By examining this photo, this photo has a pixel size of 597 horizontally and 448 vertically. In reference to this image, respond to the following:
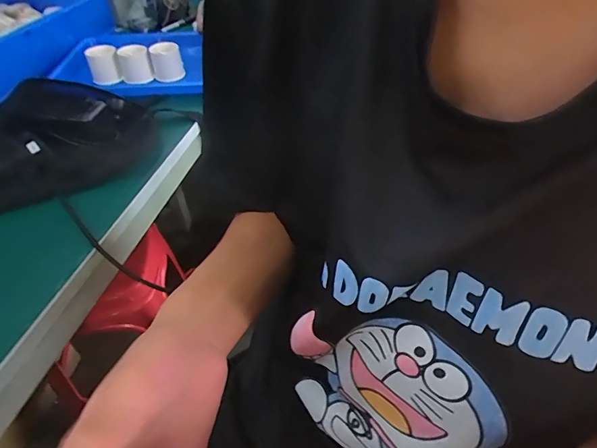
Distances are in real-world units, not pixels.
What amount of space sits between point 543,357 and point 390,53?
170mm

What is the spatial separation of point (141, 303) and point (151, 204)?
0.356 meters

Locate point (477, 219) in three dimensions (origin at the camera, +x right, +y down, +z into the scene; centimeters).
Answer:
(8.2, -0.2, 18.1)

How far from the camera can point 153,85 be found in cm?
72.0

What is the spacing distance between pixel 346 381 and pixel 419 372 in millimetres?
73

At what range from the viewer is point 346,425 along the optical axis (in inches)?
12.67

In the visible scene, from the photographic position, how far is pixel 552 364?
20.3 centimetres

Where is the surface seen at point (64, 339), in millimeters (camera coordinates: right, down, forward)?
(-251, 123, 425)

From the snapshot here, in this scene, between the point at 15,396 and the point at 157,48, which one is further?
the point at 157,48

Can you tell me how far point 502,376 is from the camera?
218 millimetres

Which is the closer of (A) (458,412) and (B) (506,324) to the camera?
(B) (506,324)

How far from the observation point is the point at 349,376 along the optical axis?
304 mm

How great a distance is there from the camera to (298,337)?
29.9 centimetres

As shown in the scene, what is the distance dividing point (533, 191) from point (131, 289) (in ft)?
2.520

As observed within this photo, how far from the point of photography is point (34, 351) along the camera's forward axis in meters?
0.383

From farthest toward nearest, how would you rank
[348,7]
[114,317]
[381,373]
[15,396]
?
[114,317] → [15,396] → [381,373] → [348,7]

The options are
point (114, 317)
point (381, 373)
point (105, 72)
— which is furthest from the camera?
point (114, 317)

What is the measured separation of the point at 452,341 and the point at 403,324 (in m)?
0.033

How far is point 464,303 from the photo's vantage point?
216mm

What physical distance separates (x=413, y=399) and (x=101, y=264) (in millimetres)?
370

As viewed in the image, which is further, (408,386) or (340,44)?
(408,386)

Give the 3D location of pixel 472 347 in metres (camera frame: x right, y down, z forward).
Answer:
(0.096, 0.068, 0.218)

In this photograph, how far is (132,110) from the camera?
62.4 cm
